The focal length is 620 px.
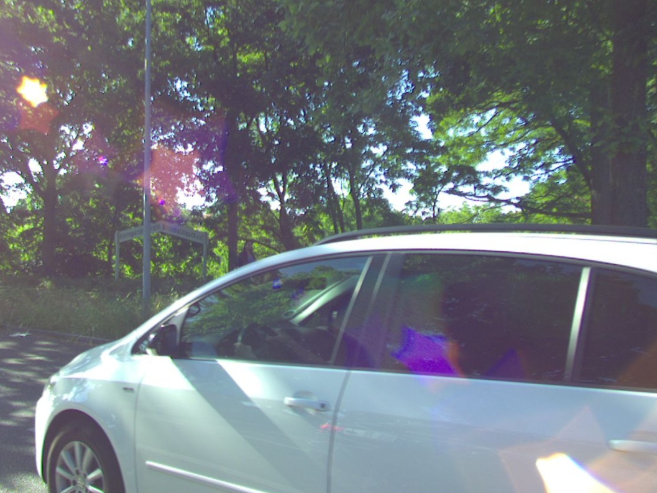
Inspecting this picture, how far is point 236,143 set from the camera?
14.6 m

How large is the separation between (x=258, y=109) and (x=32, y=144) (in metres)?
11.2

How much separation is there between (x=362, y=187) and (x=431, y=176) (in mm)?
2599

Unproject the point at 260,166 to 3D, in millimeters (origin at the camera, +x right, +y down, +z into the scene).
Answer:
(-1689, -1933, 15230)

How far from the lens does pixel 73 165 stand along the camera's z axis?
78.4 ft

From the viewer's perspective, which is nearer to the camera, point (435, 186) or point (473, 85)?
point (473, 85)

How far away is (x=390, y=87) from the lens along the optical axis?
483 centimetres

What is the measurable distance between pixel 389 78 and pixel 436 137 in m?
23.9

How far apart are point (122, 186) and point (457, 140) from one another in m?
14.4

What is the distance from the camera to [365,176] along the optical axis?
89.4 feet

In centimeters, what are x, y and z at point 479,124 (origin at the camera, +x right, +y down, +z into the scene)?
(646, -520, 2862)

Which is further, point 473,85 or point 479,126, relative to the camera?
point 479,126

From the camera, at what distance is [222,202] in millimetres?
21658

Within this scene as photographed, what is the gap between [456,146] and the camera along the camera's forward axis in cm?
2624

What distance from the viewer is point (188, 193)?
17093 mm

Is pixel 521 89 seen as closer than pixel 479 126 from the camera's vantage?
Yes

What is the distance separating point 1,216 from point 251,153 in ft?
80.3

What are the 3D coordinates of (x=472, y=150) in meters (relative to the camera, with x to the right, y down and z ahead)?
(6.60, -4.41, 30.77)

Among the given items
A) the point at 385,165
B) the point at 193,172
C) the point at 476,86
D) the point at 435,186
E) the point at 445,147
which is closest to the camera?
the point at 476,86

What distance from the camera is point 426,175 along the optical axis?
21.9 m

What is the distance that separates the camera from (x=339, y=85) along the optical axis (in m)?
5.58

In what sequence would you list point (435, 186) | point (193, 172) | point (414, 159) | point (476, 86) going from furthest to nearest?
point (414, 159) → point (435, 186) → point (193, 172) → point (476, 86)

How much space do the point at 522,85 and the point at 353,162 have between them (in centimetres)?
729
